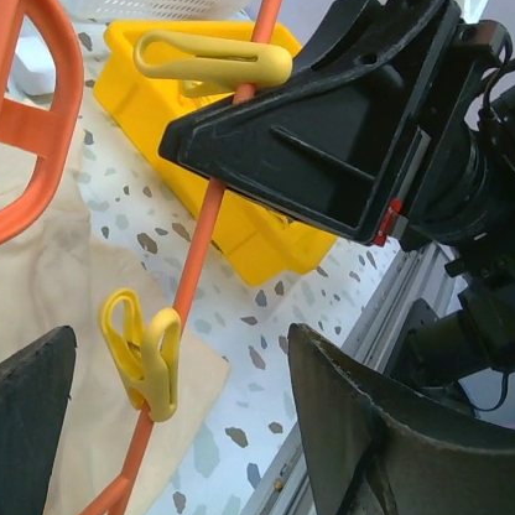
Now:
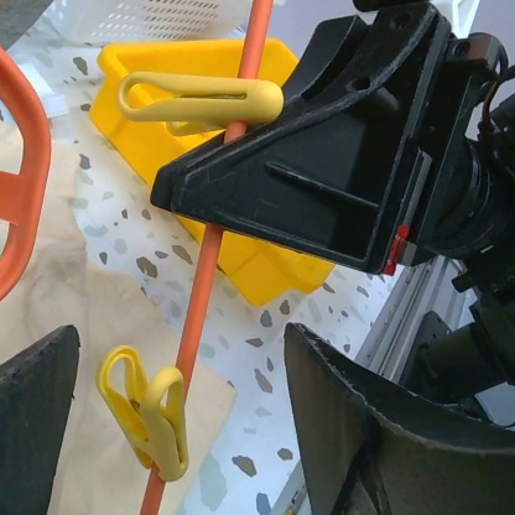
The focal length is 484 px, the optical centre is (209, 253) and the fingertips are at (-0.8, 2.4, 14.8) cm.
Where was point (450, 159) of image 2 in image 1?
[447, 139]
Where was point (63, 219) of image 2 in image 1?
[68, 192]
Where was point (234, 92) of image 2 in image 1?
[246, 54]
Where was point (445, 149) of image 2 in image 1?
[443, 128]
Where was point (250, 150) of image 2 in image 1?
[257, 111]
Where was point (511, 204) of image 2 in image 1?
[507, 193]
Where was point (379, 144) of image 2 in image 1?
[381, 120]
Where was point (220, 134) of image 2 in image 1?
[230, 96]
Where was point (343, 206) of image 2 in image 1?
[341, 175]
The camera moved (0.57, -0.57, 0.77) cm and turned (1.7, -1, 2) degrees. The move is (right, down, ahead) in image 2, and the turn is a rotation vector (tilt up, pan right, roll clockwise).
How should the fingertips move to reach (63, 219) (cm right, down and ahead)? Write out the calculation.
Same point in image 1: (68, 192)
Lens distortion: small
With the camera's turn undone = (68, 192) rotated by (-1.7, 1, -2) degrees = (76, 212)
Disparity in x = 76 - 63 = 13 px
Pixels from centre = 76 - 209 = -133 px
Depth = (focal length * move right - pixels from centre * move ahead) / disparity = (484 * 0.57 - (-133) * 0.77) / 13 = (275.88 - (-102.41)) / 13 = 378.29 / 13 = 29.1 cm
Right of the camera = (x - centre x) * depth / focal length = (63 - 209) * 29.1 / 484 = -8.8 cm
Down from the camera = (y - centre y) * depth / focal length = (219 - 253) * 29.1 / 484 = -2.0 cm
Offset = (right, down, depth) - fingertips = (-8.8, -2.0, 29.1) - (-0.8, 2.4, 14.8) = (-8.0, -4.4, 14.3) cm
Would closing now pinch that exact spot? no
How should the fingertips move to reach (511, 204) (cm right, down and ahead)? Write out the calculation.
Same point in image 1: (507, 193)
Lens distortion: small
With the camera's turn undone = (507, 193) rotated by (-1.7, 1, -2) degrees = (516, 196)
Disparity in y = 196 - 204 = -8 px, too small to triangulate
Estimated depth ≈ 25.1 cm
Right of the camera ≈ 15.9 cm
Down from the camera ≈ -2.6 cm
Offset = (right, down, depth) - fingertips = (15.9, -2.6, 25.1) - (-0.8, 2.4, 14.8) = (16.7, -5.0, 10.3) cm
Would closing now pinch that exact spot? no
